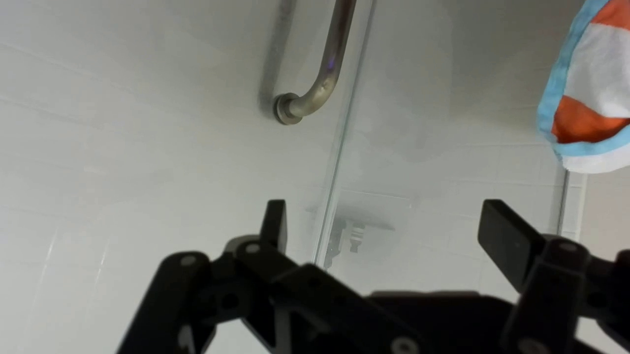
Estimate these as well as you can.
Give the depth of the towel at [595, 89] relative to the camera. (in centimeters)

Roughly 41 cm.

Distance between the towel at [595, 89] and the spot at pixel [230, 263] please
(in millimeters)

Roughly 475 mm.

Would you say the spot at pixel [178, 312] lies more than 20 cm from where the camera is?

No.

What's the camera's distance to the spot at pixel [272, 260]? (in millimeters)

Roughly 109 mm.

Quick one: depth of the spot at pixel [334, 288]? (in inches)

Roughly 4 in.

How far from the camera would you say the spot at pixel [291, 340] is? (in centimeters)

Roughly 10 cm.

